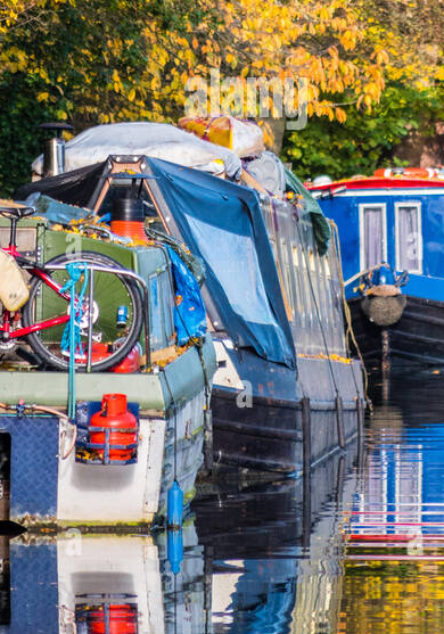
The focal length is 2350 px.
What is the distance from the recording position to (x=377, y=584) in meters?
13.9

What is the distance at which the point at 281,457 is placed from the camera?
19.2 metres

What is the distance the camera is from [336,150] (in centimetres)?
4337

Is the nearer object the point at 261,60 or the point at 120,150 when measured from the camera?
the point at 120,150

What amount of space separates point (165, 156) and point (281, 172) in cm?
344

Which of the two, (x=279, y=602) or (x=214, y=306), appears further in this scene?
(x=214, y=306)

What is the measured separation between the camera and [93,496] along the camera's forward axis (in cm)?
1487

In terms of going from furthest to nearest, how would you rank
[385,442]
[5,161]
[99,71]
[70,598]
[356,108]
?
[356,108] → [5,161] → [99,71] → [385,442] → [70,598]

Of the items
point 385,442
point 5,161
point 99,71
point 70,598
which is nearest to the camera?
point 70,598

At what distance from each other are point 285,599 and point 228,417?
5295 mm

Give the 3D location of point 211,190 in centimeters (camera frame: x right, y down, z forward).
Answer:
(-9, -104, 1940)

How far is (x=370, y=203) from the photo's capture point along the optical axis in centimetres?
3248

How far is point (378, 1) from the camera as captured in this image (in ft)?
112

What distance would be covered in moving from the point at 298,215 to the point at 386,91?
17116 mm

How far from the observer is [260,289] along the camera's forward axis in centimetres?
1986

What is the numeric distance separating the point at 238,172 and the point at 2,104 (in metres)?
13.6

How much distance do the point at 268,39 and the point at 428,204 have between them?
20.7 ft

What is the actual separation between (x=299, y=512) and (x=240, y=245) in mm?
2920

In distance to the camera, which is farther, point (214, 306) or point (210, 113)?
point (210, 113)

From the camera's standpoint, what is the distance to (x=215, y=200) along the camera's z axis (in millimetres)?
19451

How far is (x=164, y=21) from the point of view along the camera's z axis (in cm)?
2794

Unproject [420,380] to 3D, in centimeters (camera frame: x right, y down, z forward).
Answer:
(267, 85, 3172)

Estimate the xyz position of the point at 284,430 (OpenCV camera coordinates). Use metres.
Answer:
(0.51, 0.92, 19.26)
